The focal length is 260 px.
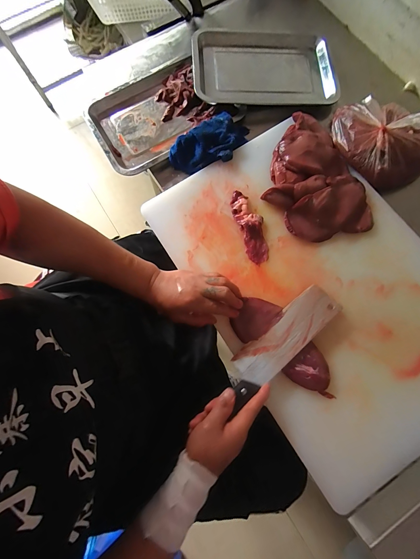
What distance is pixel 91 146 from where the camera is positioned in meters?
1.50

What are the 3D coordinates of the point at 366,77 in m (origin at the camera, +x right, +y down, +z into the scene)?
(0.356, -0.459, 0.587)

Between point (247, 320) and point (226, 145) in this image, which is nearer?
point (247, 320)

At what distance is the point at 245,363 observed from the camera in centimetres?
42.8

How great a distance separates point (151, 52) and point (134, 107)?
0.15 meters

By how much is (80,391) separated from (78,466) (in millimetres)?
60

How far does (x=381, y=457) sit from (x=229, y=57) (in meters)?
0.83

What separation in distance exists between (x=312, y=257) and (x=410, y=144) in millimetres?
270

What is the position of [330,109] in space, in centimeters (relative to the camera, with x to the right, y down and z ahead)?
(25.9, -36.7, 55.7)

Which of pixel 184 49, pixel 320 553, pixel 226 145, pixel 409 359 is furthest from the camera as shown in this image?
pixel 320 553

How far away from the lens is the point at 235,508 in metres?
0.46

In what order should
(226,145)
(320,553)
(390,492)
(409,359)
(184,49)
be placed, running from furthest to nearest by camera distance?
(320,553) → (184,49) → (226,145) → (409,359) → (390,492)

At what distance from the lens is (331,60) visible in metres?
0.58

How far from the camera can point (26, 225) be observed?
330 mm

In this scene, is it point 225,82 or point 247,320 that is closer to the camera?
point 247,320

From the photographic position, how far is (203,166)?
516 mm

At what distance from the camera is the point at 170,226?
19.32 inches

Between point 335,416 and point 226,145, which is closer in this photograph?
point 335,416

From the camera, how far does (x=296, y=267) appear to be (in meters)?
0.47

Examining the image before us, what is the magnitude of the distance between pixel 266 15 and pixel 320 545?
176.1 centimetres

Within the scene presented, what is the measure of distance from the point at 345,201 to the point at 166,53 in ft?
1.73

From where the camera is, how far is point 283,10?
637mm

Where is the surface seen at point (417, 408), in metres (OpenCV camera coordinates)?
(0.326, 0.201, 0.416)
